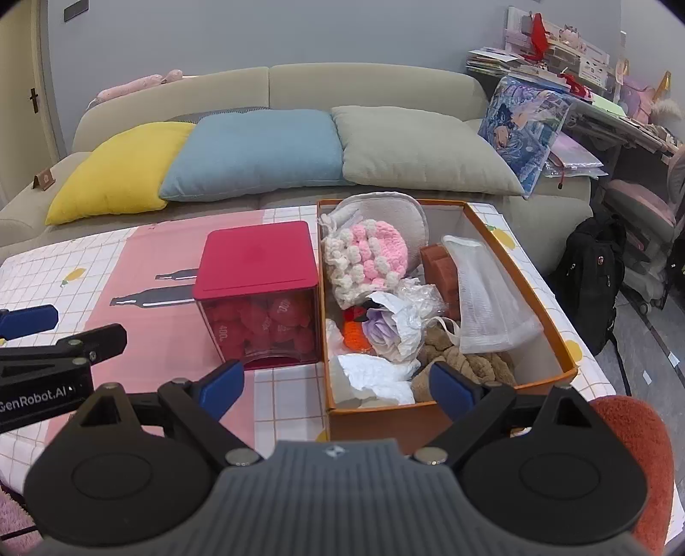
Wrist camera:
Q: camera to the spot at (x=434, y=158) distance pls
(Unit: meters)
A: 0.655
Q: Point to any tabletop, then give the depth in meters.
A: (x=141, y=244), 0.553 m
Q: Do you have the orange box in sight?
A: yes
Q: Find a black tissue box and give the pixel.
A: no black tissue box in this image
